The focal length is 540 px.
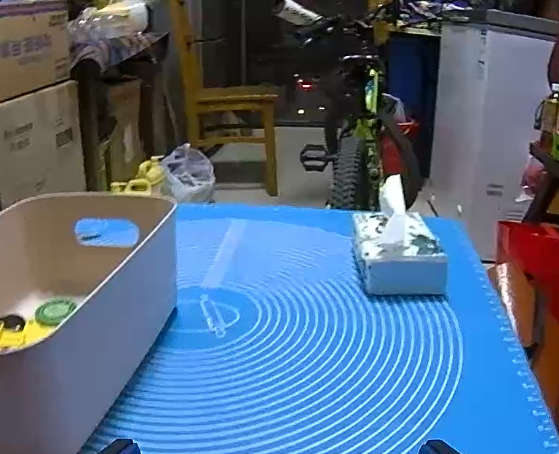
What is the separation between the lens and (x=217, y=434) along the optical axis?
0.394m

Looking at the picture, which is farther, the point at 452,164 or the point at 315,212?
the point at 452,164

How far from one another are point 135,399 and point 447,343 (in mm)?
301

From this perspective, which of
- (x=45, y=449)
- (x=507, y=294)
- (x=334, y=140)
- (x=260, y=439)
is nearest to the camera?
(x=45, y=449)

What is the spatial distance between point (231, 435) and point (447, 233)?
19.87 inches

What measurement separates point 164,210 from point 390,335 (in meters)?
0.263

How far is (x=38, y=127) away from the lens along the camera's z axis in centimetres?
126.4

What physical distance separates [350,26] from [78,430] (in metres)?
1.603

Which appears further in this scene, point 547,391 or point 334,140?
point 334,140

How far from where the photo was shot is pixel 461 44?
1.747 meters

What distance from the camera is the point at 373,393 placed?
1.442 ft

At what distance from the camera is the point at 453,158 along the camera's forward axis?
6.213ft

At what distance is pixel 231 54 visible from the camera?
327.3 cm

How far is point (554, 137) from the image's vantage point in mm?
1221

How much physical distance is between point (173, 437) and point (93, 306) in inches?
4.72

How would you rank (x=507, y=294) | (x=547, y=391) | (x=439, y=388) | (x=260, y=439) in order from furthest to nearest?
(x=507, y=294)
(x=547, y=391)
(x=439, y=388)
(x=260, y=439)

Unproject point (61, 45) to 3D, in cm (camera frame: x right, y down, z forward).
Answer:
(-57.7, -50.9, 133.2)

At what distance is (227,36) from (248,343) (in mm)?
3009

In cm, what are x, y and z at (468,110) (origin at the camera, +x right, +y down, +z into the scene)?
(61.3, -39.9, 169.7)

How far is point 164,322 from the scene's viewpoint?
524mm

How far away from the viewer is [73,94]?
1.408 metres

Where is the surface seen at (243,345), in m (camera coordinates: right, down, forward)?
(-0.035, 0.112, 0.511)

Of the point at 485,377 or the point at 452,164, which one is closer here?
the point at 485,377
